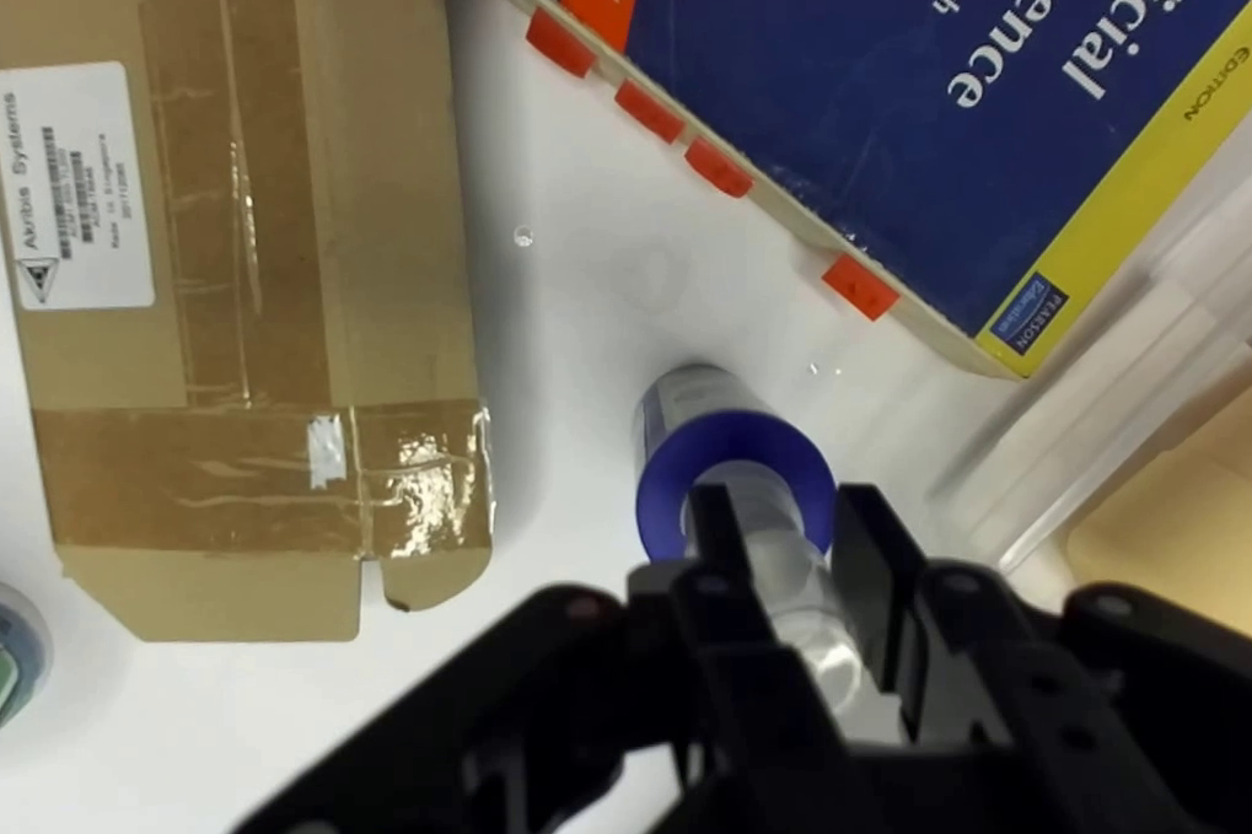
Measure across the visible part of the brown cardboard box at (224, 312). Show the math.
True size: about 15.1 cm
Opposite edges: (19, 332), (466, 290)
Size in pixels = sqrt((466 - 19)^2 + (332 - 290)^2) = 449 px
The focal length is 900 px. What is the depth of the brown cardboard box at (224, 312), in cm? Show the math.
Distance from the camera = focal length * true size / size in pixels = 900 * 15.1 / 449 = 30.3 cm
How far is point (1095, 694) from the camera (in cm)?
9.6
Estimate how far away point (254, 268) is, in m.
0.287
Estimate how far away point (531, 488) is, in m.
0.365
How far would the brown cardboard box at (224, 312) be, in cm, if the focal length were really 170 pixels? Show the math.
Distance from the camera = focal length * true size / size in pixels = 170 * 15.1 / 449 = 5.7 cm
